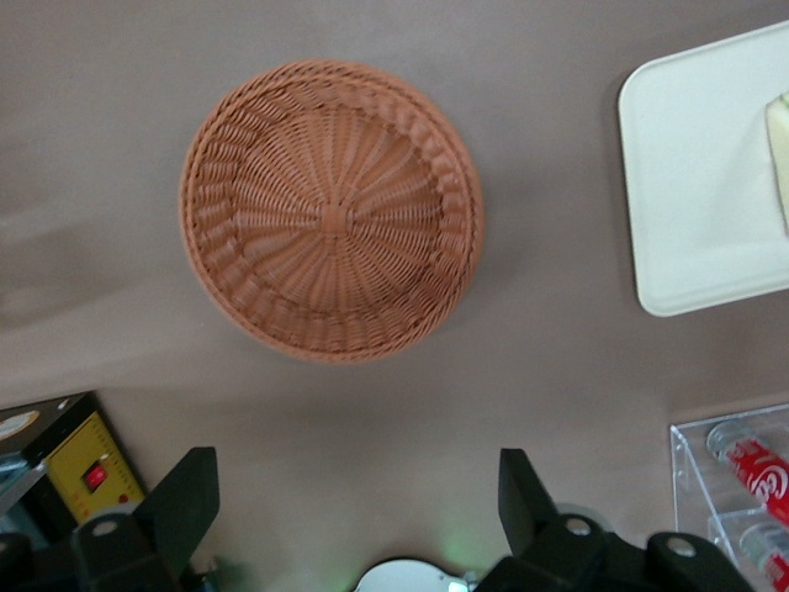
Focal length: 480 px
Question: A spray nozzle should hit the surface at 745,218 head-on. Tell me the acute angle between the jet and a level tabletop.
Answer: Around 90°.

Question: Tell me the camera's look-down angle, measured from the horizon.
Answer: Around 69°.

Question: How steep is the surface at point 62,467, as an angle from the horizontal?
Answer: Around 88°.

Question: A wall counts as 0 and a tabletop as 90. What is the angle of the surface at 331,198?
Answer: Around 88°.

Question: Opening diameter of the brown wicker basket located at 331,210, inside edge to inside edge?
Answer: Around 274 millimeters.

